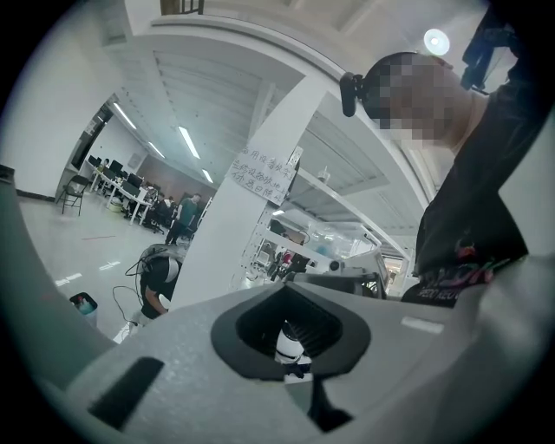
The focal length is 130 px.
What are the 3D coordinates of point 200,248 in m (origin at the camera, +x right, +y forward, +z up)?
(-0.329, 0.490, -0.117)

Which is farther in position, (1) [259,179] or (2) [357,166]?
(2) [357,166]

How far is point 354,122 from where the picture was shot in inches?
37.28

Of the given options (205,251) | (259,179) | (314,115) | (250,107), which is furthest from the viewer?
(250,107)

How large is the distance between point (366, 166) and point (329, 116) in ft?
3.532

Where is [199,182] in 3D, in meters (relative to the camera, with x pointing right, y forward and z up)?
(-2.736, 3.986, 1.296)

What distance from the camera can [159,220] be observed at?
3.404 metres

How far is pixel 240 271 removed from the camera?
630mm

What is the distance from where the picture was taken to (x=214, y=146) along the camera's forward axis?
2.839m

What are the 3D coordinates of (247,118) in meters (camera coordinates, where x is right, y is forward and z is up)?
(-0.514, 1.745, 1.626)

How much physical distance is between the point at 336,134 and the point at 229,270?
185.8 cm

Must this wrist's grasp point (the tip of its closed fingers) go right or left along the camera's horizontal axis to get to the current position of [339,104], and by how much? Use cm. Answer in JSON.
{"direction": "right", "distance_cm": 50.9}

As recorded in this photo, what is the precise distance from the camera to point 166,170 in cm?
364.0

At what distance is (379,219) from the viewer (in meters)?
2.850

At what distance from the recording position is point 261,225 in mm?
659

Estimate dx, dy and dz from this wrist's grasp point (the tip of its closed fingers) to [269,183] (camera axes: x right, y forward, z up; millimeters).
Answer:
(-59, 498, 229)

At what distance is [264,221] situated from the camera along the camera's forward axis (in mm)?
668

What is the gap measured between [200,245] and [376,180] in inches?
90.64

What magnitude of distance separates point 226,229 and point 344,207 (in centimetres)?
80.2

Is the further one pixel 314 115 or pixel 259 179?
pixel 314 115

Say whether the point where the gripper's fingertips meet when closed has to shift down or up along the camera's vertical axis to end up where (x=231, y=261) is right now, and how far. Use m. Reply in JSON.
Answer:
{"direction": "down", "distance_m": 0.124}

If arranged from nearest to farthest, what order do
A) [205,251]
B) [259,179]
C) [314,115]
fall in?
[205,251] < [259,179] < [314,115]

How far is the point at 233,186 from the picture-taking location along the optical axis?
21.69 inches

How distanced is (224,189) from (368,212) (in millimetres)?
3317

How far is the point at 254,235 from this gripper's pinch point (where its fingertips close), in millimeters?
549

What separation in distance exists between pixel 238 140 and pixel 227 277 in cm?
266.7

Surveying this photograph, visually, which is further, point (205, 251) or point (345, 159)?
point (345, 159)
